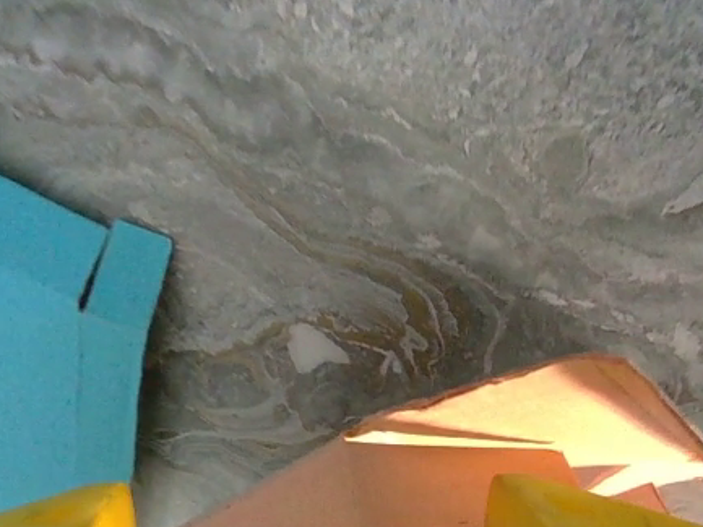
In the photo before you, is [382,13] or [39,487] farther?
[39,487]

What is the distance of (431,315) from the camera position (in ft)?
0.596

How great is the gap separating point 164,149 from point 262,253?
46 millimetres

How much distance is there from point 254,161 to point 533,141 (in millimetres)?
79

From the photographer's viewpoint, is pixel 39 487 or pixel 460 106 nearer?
pixel 460 106

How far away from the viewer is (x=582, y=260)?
157 mm

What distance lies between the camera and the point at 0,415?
263 mm

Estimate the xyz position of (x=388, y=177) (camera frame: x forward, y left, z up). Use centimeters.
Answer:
(17.0, -1.0, 2.3)

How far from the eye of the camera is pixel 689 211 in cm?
14.3

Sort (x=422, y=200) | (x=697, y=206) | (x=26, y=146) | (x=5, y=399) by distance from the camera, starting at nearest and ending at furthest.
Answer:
(x=697, y=206), (x=422, y=200), (x=26, y=146), (x=5, y=399)

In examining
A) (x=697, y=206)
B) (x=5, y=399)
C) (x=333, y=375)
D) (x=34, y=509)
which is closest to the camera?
(x=34, y=509)

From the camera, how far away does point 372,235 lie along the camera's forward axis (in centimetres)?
17.9

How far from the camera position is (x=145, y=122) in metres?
0.198

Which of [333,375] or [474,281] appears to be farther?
[333,375]

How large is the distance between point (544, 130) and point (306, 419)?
0.412ft

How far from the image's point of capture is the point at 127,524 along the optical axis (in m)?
0.089

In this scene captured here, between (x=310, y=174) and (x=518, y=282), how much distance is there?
64mm

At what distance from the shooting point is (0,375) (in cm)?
25.0

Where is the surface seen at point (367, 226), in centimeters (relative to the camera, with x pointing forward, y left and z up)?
(17.9, -0.4, 1.0)

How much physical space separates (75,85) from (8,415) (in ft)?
0.485

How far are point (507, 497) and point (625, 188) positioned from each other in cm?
8.7

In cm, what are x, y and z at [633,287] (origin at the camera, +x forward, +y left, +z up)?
(15.5, -6.7, -0.6)

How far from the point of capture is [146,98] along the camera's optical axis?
19.4 centimetres
